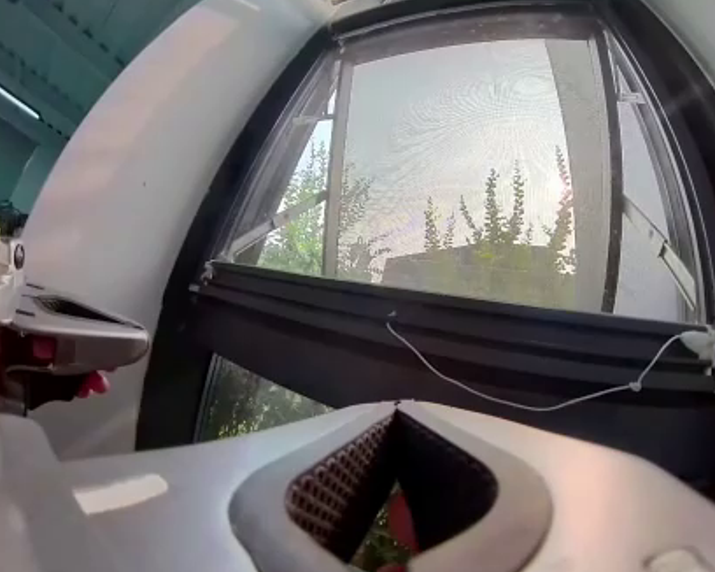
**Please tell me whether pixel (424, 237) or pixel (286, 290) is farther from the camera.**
pixel (424, 237)

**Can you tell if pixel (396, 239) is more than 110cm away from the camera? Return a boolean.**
false

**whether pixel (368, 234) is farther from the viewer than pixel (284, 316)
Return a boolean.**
true

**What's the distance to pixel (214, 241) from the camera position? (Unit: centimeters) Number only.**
44

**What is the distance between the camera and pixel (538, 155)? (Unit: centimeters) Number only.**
46

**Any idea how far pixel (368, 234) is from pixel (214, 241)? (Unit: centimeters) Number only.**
37

